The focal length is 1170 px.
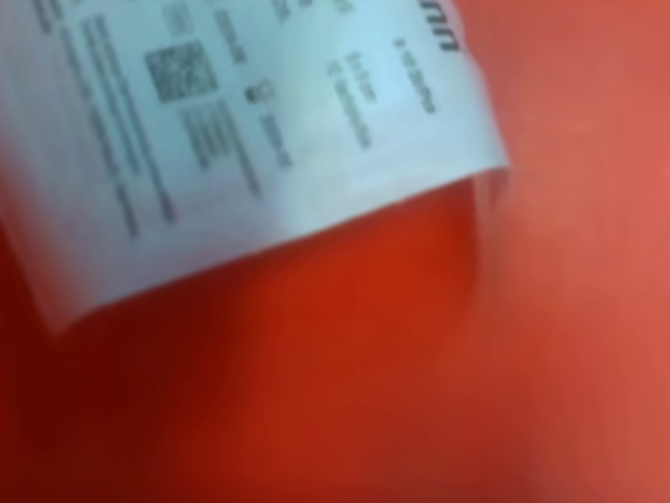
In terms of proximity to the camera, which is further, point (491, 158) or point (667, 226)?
point (667, 226)

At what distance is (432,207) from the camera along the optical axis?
0.597 ft

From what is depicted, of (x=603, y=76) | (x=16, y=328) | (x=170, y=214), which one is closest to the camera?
(x=170, y=214)

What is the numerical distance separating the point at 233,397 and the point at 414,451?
2.6 cm

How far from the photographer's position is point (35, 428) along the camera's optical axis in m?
0.164

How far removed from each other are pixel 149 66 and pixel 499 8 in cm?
6.9

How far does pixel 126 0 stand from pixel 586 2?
0.082 m

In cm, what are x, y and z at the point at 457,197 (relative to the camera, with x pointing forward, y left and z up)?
(18.3, -1.9, 0.8)

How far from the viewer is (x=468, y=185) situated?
184 mm

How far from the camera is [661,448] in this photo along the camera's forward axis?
0.168 m

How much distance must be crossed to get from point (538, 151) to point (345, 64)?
43 mm

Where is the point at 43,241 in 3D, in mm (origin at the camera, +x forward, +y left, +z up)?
(149, 37, 1)

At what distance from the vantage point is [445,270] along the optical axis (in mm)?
178

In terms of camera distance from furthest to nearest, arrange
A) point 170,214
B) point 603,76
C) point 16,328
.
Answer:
1. point 603,76
2. point 16,328
3. point 170,214

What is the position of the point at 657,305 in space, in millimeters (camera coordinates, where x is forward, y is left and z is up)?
(177, -47, -8)

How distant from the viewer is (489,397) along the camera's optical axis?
0.556ft

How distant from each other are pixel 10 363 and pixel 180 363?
0.024 m

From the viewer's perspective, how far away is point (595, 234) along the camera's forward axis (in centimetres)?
18.1

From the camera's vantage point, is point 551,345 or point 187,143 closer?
point 187,143

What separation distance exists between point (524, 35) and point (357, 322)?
0.059m

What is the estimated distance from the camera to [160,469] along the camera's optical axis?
163 mm

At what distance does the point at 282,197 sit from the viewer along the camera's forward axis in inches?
5.95

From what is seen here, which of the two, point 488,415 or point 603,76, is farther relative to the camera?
point 603,76
